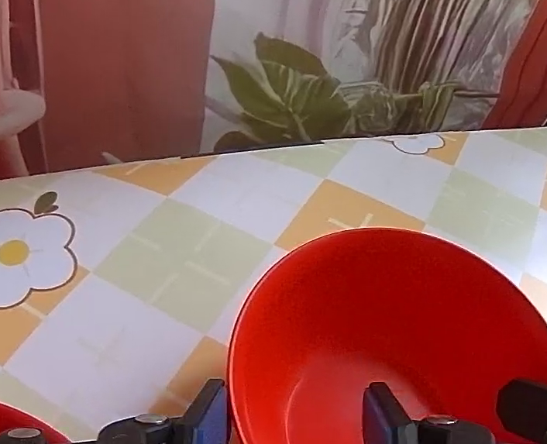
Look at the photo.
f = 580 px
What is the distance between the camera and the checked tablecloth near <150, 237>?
258 mm
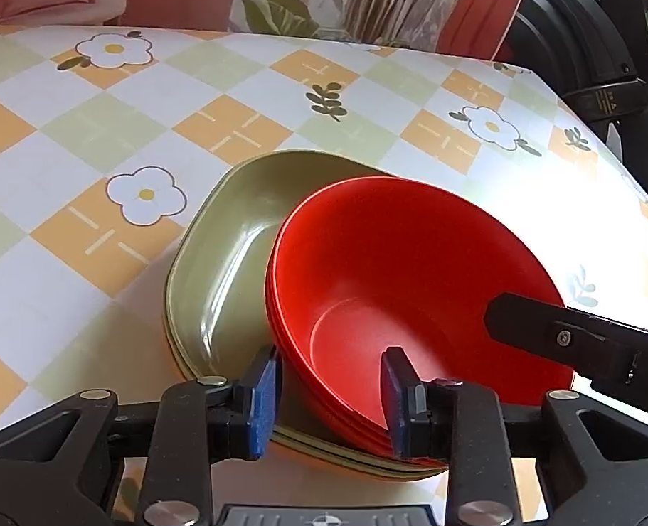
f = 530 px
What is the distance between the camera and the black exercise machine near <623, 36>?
642 mm
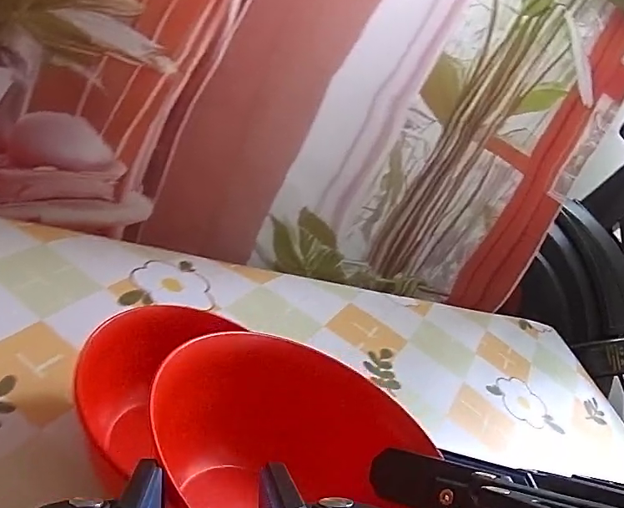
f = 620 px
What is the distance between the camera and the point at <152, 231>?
575 mm
